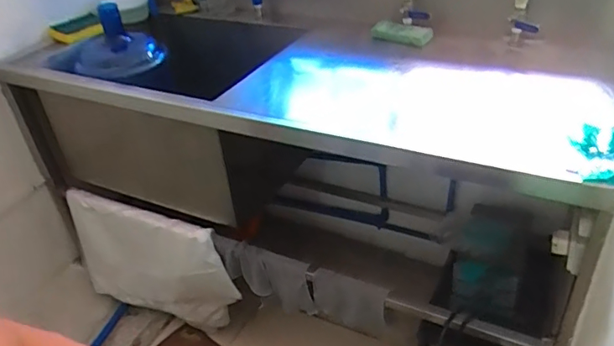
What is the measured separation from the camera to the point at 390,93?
1.24 metres

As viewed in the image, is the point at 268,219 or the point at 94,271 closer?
the point at 94,271

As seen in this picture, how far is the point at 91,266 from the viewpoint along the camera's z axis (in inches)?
63.96

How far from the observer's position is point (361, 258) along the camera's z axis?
1.79 m

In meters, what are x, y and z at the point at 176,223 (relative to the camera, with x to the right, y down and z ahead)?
(-0.342, 0.133, 1.324)

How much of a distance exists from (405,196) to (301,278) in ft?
2.62

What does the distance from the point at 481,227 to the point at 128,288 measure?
1.07 meters

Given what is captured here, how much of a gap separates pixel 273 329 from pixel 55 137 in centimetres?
84.4

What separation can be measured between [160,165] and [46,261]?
60.7 cm

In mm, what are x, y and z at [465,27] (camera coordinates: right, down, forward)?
(462, -425, 1458)

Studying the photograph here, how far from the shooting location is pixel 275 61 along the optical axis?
3.846ft

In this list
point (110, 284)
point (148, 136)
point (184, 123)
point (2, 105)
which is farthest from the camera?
point (110, 284)

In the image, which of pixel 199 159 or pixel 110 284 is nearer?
pixel 199 159

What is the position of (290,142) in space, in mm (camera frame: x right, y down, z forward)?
(-31, -58, 954)

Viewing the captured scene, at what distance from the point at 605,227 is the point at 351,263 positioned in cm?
110.6

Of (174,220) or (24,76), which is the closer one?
(24,76)

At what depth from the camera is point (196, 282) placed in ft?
4.49

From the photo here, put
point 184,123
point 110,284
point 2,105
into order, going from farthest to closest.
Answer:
1. point 110,284
2. point 2,105
3. point 184,123

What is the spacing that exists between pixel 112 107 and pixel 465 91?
0.82m

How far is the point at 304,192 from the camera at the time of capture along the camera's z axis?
1762mm

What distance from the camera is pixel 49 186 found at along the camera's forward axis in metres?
1.47

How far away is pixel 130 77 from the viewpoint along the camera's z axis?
3.814ft

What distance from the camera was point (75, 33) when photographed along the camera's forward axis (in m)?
1.23
